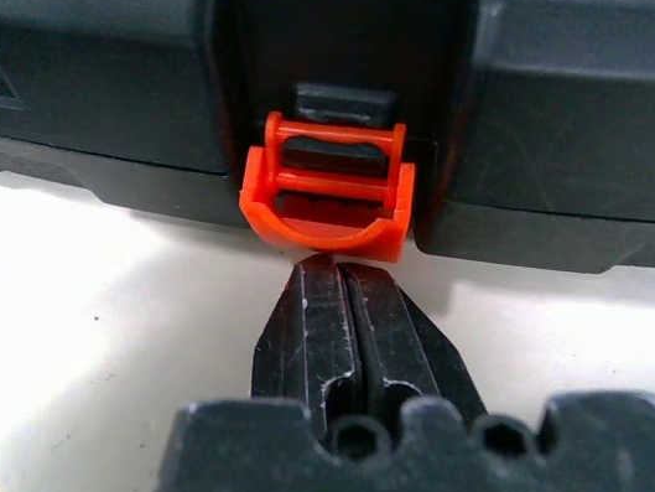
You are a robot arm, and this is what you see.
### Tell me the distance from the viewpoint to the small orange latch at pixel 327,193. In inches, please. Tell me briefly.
I'd say 3.2 inches.

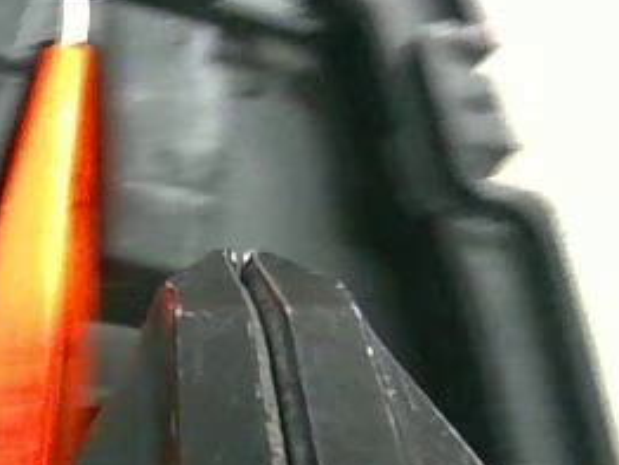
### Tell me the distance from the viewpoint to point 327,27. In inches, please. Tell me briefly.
I'd say 7.3 inches.

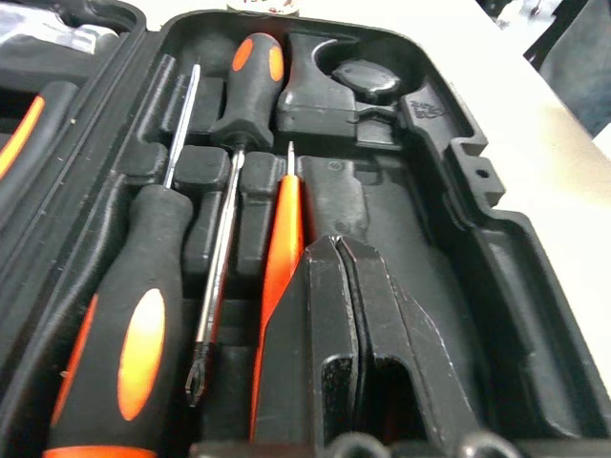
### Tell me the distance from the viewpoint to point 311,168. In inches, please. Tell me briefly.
I'd say 5.3 inches.

